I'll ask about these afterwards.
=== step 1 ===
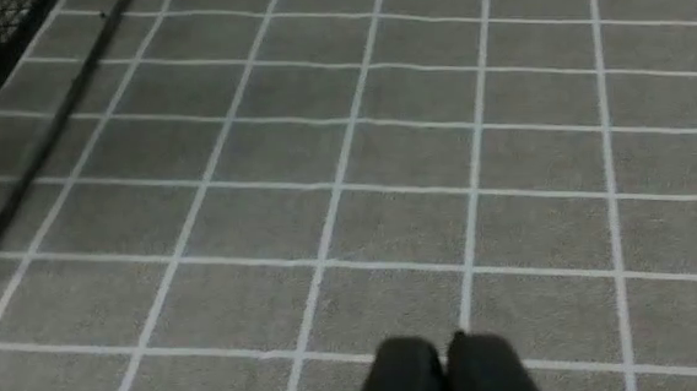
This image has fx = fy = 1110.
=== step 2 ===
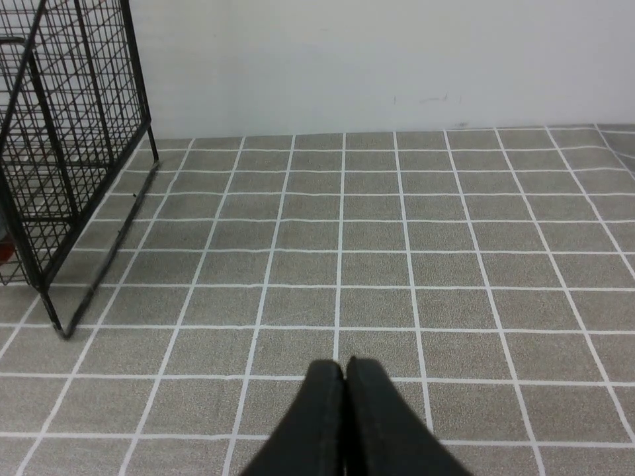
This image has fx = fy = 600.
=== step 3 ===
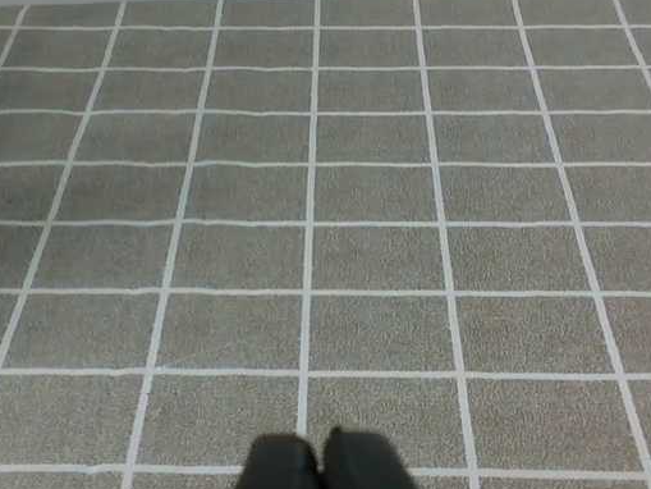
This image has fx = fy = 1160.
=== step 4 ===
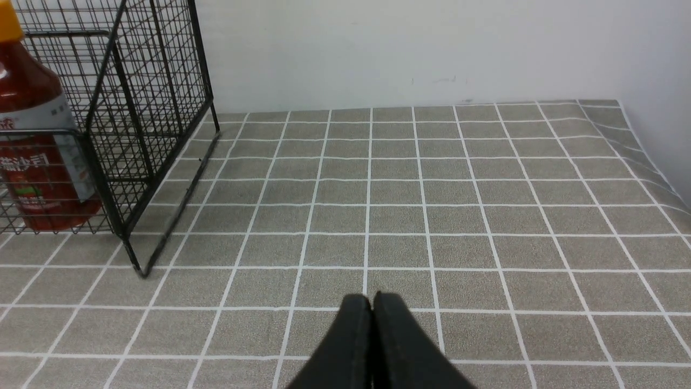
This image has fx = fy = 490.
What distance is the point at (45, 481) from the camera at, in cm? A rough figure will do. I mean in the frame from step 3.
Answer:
It's roughly 32 cm from the lens.
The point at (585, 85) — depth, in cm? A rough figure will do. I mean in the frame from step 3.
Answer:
50 cm, roughly.
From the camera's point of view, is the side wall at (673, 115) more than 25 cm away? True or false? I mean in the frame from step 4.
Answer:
true
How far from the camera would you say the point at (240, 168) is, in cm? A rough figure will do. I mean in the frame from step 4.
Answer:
About 47 cm.
